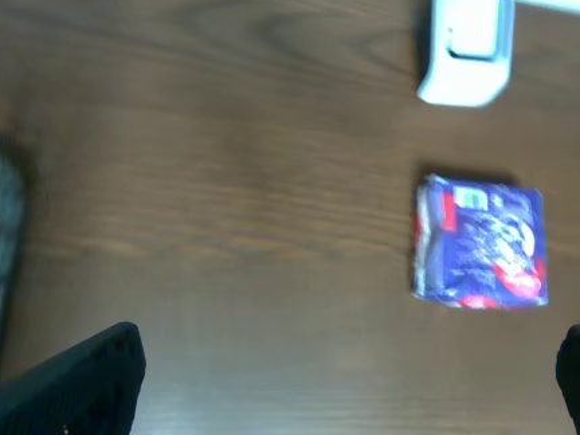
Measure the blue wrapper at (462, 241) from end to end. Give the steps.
Real size ~ 13.2 cm
Endpoints: (416, 240), (545, 245)
Apparent size = sqrt((545 - 416)**2 + (245 - 240)**2) = 129 px
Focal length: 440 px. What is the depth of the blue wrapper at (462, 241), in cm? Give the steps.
Depth = focal length * real size / apparent size = 440 * 13.2 / 129 = 45.0 cm
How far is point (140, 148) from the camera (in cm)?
41.9
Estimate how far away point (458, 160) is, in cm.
50.9
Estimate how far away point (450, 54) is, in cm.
45.7
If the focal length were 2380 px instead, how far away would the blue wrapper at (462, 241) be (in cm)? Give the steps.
Depth = focal length * real size / apparent size = 2380 * 13.2 / 129 = 243.5 cm
